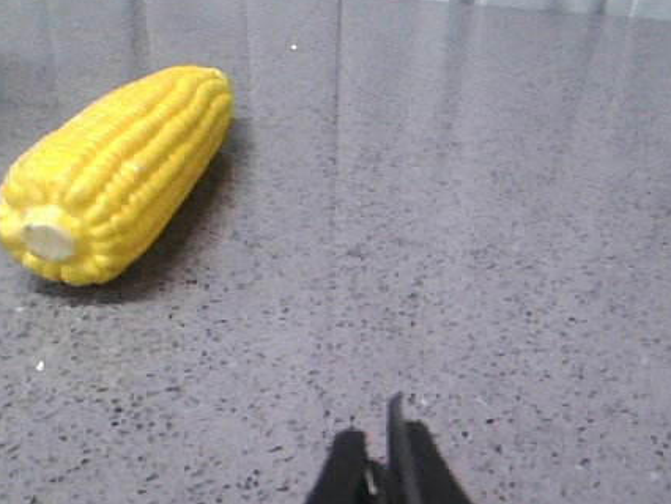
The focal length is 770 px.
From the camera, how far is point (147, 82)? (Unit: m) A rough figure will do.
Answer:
0.34
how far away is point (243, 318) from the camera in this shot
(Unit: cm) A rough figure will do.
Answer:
27
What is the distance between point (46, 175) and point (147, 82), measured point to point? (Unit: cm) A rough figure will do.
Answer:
10
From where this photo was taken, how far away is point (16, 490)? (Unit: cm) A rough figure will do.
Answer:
20
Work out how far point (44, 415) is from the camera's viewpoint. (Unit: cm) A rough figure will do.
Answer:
22
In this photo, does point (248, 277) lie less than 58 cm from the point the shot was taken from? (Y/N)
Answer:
Y.
